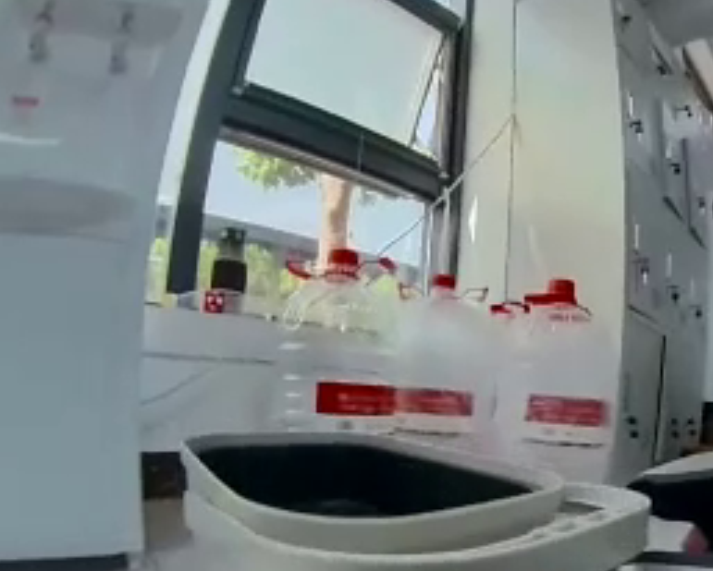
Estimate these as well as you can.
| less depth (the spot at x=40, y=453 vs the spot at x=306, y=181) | spot at x=40, y=453 |
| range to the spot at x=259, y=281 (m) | 1.30 |
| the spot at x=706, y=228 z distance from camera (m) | 1.46 |
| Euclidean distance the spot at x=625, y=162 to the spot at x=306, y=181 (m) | 0.97 |
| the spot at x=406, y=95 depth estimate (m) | 1.70 |
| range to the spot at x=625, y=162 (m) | 1.07 |
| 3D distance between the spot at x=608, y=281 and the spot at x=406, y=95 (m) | 1.10 |
